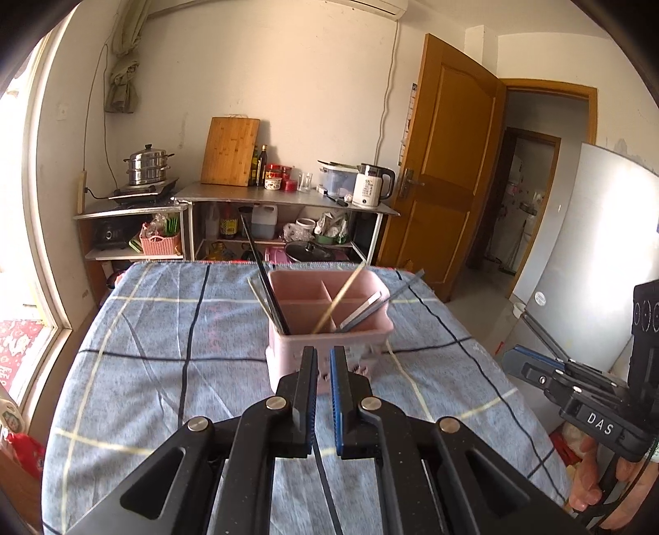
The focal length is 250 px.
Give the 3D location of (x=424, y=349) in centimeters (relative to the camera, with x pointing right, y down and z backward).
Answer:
(18.3, 11.4, -43.7)

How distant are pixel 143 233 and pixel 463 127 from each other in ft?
6.561

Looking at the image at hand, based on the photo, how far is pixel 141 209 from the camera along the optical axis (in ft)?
3.060

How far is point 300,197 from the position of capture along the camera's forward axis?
4.340 ft

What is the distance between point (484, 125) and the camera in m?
1.223

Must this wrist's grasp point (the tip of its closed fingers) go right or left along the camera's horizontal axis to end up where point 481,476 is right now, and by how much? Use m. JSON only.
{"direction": "right", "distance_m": 0.044}

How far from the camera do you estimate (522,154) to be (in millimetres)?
2288

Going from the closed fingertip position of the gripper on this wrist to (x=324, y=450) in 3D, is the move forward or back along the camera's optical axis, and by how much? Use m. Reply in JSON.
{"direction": "forward", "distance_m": 0.123}

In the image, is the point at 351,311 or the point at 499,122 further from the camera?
the point at 499,122

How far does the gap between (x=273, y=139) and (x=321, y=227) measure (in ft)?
2.167

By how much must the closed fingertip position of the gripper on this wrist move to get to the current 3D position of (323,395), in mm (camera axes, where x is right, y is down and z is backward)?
(-4, 109, -188)

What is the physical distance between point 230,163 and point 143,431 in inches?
58.68

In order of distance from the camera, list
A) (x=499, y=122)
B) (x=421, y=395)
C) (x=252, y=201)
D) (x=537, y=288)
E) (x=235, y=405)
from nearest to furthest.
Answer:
(x=235, y=405) < (x=421, y=395) < (x=537, y=288) < (x=252, y=201) < (x=499, y=122)

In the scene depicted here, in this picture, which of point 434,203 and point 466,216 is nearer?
point 434,203

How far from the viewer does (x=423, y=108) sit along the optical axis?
112.1 cm

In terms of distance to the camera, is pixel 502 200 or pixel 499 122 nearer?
pixel 499 122

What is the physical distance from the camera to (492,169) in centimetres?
142.6

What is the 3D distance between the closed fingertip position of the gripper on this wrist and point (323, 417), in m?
0.207

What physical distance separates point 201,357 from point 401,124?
6.115 ft

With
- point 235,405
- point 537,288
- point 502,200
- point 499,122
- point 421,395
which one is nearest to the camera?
point 235,405

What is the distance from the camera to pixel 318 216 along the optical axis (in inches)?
67.13

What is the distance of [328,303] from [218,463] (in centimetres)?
25.8

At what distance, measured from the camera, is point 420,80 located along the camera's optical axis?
102.0cm

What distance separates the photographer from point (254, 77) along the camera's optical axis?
3.642ft

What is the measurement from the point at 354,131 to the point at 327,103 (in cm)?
27.2

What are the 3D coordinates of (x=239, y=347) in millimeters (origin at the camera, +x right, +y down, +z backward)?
(-135, 91, -369)

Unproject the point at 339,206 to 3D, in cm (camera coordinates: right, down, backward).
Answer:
(6.4, -41.7, -124.6)
